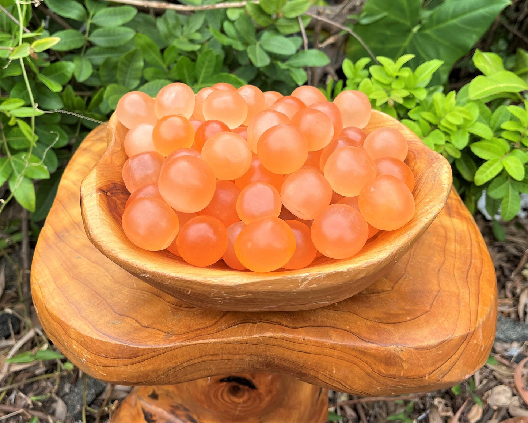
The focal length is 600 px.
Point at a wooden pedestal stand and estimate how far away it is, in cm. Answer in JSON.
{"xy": [237, 345], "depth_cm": 47.4}
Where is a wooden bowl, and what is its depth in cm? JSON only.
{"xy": [247, 282], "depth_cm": 39.8}
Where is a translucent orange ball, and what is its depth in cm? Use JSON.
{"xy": [265, 244], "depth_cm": 41.4}
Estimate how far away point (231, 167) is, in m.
0.46
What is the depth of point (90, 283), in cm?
51.4
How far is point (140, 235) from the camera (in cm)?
43.5
